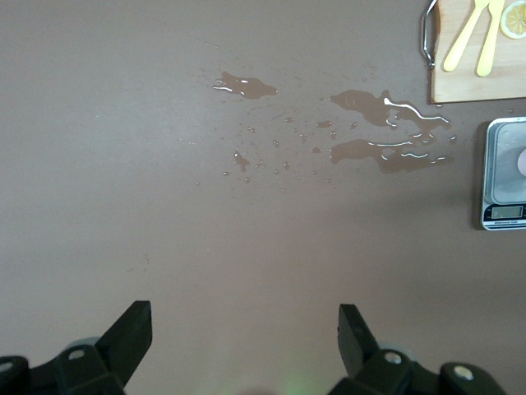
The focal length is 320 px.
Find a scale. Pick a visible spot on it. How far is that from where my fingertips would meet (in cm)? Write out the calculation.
Where the fingertips would meet: at (245, 321), depth ≈ 16.4 cm
Scale: at (505, 164), depth ≈ 54.9 cm
Forward = object depth − fingertip depth = 54.9 − 16.4 = 38.5 cm
Right of the fingertips ≈ 42.7 cm
Down from the fingertips ≈ -12.6 cm
Total distance = √(forward² + right² + down²) = √(38.5² + 42.7² + (-12.6)²) = 58.9 cm
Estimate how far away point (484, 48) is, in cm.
53.3
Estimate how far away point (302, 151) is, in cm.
59.5
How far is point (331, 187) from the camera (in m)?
0.61
